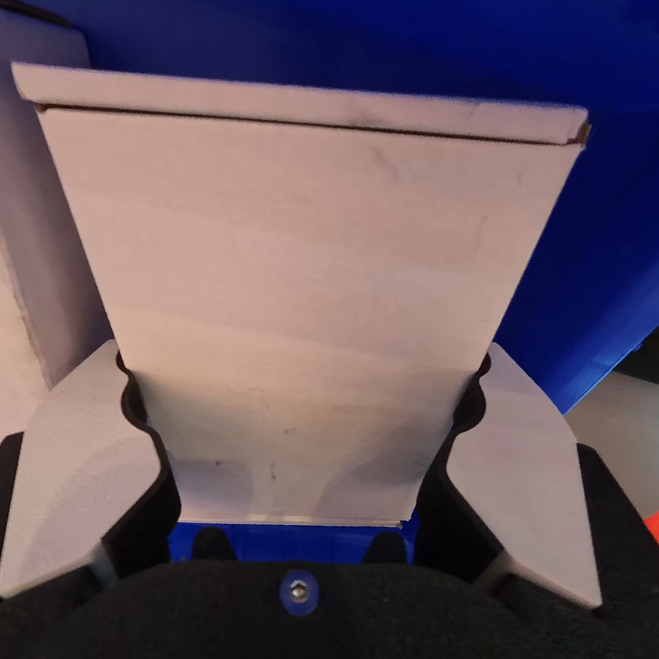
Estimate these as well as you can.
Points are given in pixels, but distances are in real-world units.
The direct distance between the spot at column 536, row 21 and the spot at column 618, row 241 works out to 6.3 centimeters.
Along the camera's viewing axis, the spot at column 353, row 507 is 14.4 centimeters out.
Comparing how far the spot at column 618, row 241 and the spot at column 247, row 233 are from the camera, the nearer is the spot at column 247, row 233.
